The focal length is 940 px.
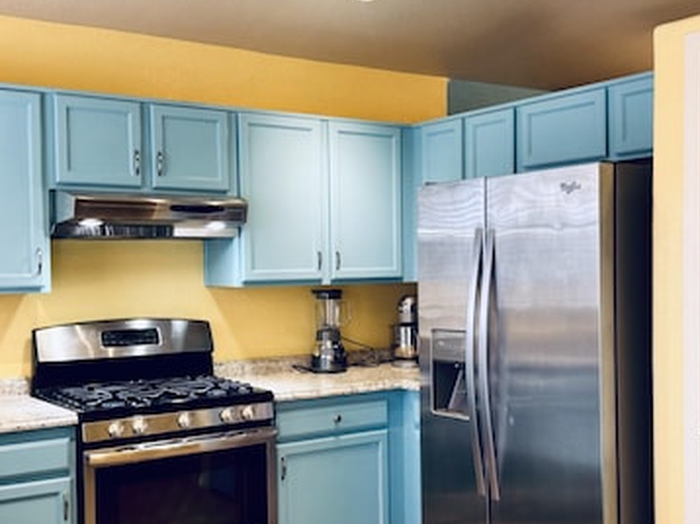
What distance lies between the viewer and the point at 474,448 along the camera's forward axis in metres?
3.26

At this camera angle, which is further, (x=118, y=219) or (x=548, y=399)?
(x=118, y=219)

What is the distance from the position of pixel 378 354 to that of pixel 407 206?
2.60ft

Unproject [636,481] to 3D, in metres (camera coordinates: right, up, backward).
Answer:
(0.91, -0.70, -2.92)

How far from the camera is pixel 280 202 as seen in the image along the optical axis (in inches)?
162

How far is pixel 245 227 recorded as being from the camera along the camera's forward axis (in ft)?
13.1

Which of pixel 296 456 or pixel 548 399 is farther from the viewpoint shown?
pixel 296 456

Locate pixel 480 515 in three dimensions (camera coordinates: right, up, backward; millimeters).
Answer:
(462, -899, -3288)

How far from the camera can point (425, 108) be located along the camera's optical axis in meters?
5.08

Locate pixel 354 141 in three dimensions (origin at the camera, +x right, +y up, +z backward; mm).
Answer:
(25, 549, -4339)

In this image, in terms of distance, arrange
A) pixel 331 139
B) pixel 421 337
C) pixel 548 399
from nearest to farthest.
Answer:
1. pixel 548 399
2. pixel 421 337
3. pixel 331 139

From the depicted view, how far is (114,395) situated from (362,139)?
5.35ft

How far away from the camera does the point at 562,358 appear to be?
2.95 metres

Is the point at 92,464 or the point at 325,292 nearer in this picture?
the point at 92,464

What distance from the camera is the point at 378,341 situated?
15.9 feet

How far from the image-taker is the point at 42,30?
388cm

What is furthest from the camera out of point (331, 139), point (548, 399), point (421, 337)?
point (331, 139)

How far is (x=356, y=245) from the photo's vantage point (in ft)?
14.2

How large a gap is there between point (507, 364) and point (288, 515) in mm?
1213

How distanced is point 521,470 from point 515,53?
2197mm

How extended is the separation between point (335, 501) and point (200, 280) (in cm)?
115

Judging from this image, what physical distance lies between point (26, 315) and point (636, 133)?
8.06 ft

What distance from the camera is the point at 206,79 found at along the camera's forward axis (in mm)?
4301
